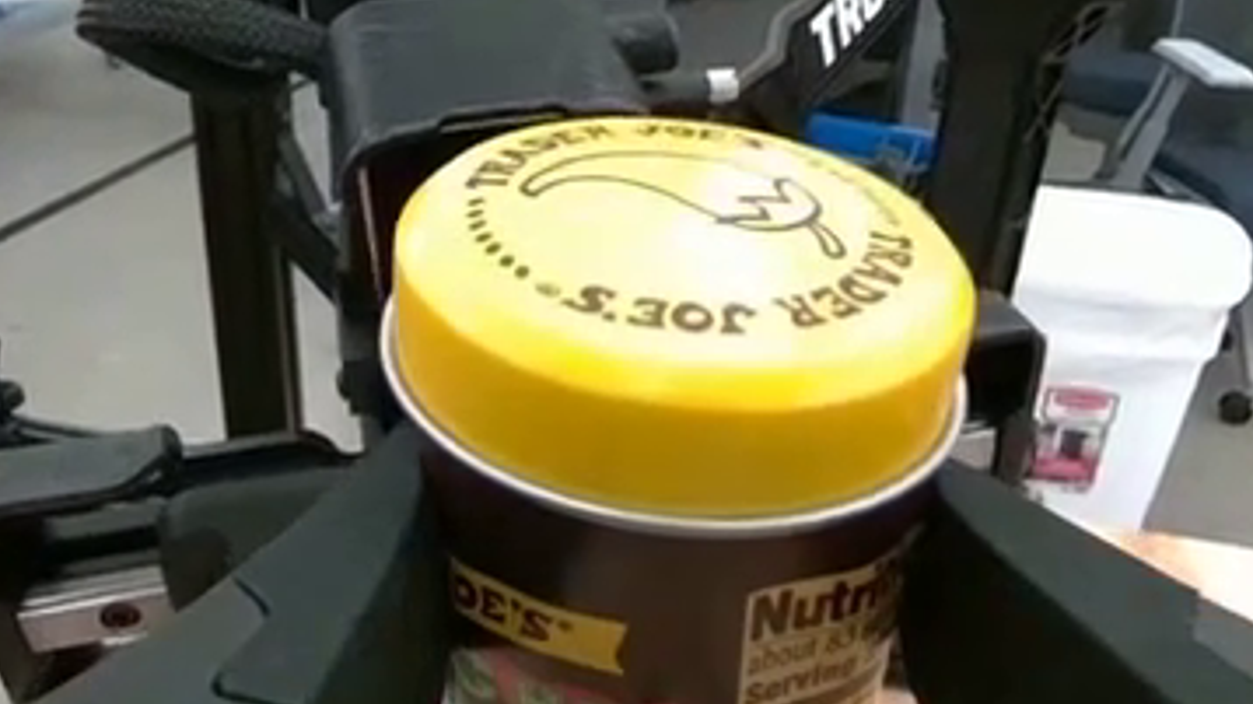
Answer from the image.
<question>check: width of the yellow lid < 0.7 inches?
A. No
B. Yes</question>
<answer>A</answer>
